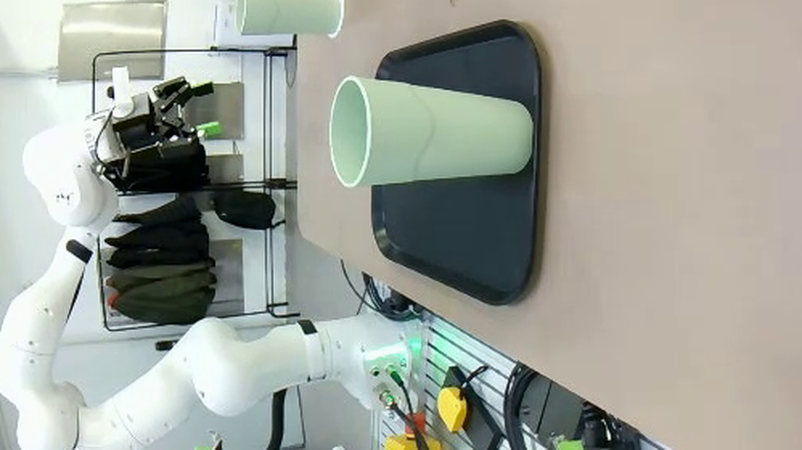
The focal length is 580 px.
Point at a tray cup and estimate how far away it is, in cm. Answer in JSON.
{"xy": [436, 135], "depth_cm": 42.7}
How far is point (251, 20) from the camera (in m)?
0.792
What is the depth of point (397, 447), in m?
0.980
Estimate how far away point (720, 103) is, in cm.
30.0
